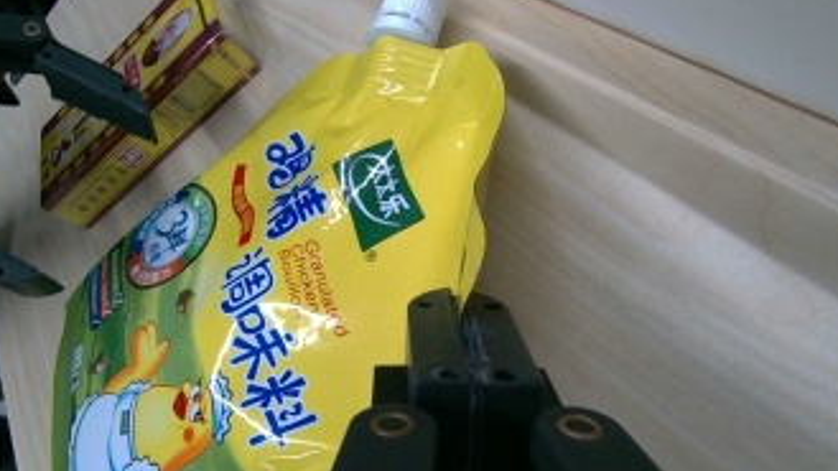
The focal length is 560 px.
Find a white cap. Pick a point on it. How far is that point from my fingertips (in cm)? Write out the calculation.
Where the fingertips would meet: pixel (440, 325), depth ≈ 11.2 cm
White cap: pixel (411, 16), depth ≈ 17.3 cm
Ahead = object depth − fingertip depth = 17.3 − 11.2 = 6.1 cm
Right of the fingertips ≈ -0.4 cm
Down from the fingertips ≈ -9.3 cm
Total distance = √(ahead² + right² + down²) = √(6.1² + (-0.4)² + (-9.3)²) = 11.1 cm
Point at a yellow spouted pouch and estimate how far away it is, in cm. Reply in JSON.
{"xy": [233, 327], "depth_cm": 16.0}
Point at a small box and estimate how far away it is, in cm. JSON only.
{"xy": [182, 57], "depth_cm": 22.7}
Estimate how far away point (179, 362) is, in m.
0.166
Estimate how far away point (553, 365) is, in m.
0.131
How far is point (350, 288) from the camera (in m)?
0.147
